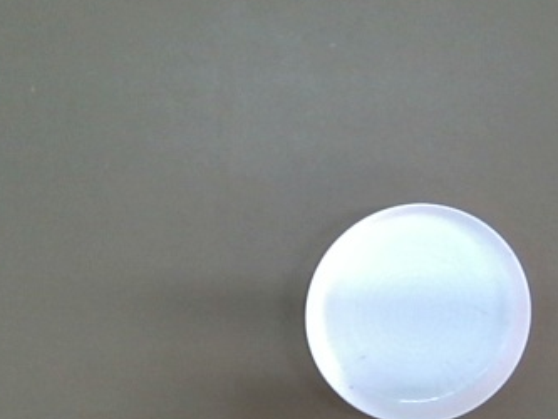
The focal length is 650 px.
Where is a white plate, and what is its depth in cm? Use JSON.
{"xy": [418, 309], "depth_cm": 54.8}
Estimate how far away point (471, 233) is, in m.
0.53
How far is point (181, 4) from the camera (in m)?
0.51
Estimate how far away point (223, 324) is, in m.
0.55
